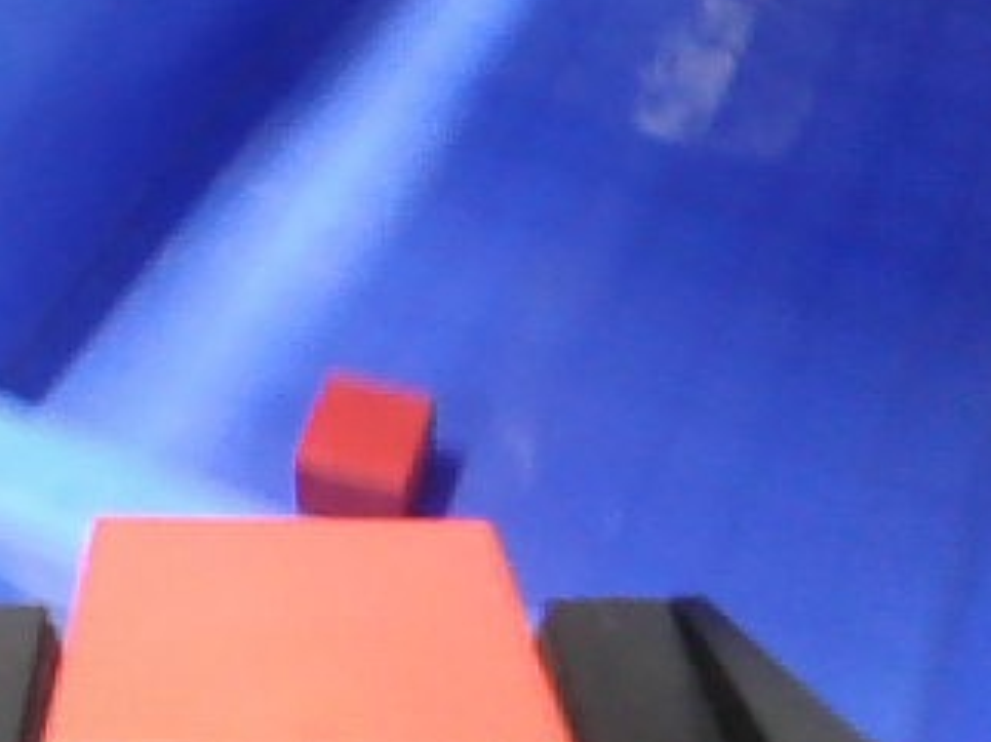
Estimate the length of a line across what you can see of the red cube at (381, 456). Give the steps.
Physical size ~ 3.7 cm
Opposite edges: (302, 436), (427, 468)
Size in the image = sqrt((427 - 302)**2 + (468 - 436)**2) = 129 px
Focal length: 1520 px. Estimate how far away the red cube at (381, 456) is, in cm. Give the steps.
Depth = focal length * physical size / size in the image = 1520 * 3.7 / 129 = 43.6 cm
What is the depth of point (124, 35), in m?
0.53
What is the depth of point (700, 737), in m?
0.09
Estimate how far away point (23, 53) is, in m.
0.48
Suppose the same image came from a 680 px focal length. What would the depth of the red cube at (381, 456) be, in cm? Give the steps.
Depth = focal length * physical size / size in the image = 680 * 3.7 / 129 = 19.5 cm
